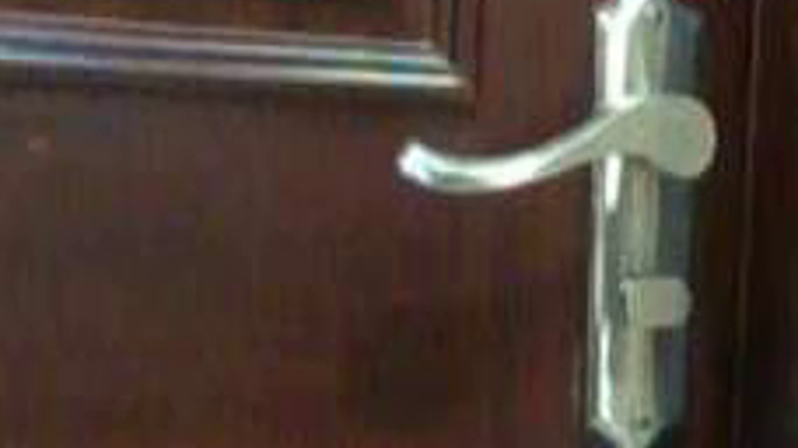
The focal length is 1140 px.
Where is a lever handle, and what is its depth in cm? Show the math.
Location: (663, 131)
Endpoints: (399, 158), (716, 132)
Size in the image = √((716 − 399)² + (158 − 132)²) = 318 px
True size ≈ 11.3 cm
Depth = focal length × true size / size in the image = 1140 × 11.3 / 318 = 40.5 cm
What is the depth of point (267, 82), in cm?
41.4
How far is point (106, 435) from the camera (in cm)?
40.9
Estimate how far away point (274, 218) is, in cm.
41.7
